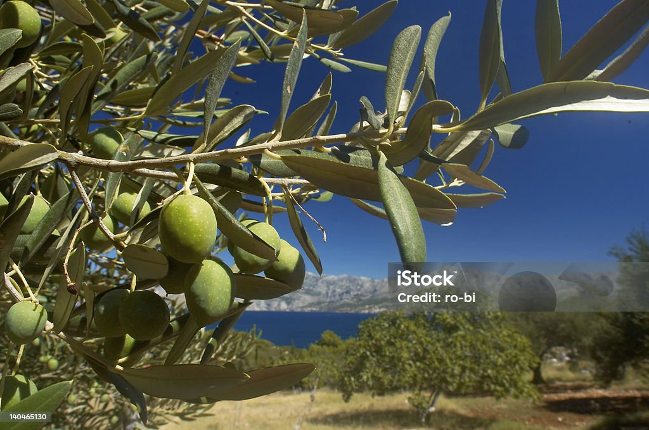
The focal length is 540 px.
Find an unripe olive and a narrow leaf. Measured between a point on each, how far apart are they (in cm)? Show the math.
Unripe olive: pixel (209, 291), depth: about 17.8 cm
Narrow leaf: pixel (182, 380), depth: about 18.1 cm
Difference in the image plane: about 3.2 cm
Depth difference = 18.1 - 17.8 = 0.3 cm
Total distance = sqrt(difference in the image plane^2 + depth difference^2) = sqrt(3.2^2 + 0.3^2) = 3.2 cm
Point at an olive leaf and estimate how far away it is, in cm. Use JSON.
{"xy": [358, 180], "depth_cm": 18.1}
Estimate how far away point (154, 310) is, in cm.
18.0
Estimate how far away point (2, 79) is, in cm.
18.6
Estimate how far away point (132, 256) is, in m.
0.176
